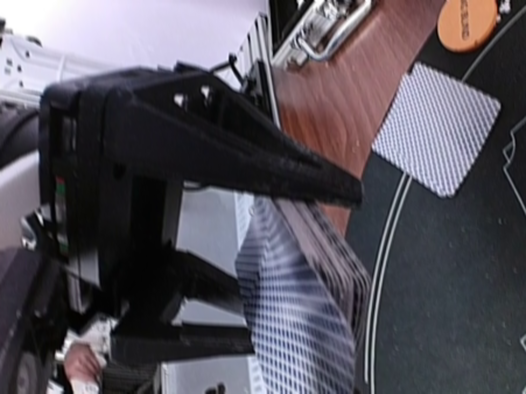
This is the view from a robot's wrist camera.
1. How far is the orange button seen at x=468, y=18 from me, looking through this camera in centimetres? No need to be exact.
21 cm
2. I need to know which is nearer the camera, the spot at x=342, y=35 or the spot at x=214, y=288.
The spot at x=214, y=288
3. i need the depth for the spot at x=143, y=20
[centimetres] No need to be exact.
60 cm
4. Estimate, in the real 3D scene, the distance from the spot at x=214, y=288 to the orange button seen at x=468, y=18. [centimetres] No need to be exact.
22 cm
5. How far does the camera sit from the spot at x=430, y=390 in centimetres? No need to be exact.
20 cm
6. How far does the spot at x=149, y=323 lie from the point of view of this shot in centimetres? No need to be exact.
14 cm
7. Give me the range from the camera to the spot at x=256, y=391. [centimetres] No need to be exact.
38 cm
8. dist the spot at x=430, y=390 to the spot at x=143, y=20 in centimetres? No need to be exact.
64 cm
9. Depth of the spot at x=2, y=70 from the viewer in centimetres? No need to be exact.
36 cm
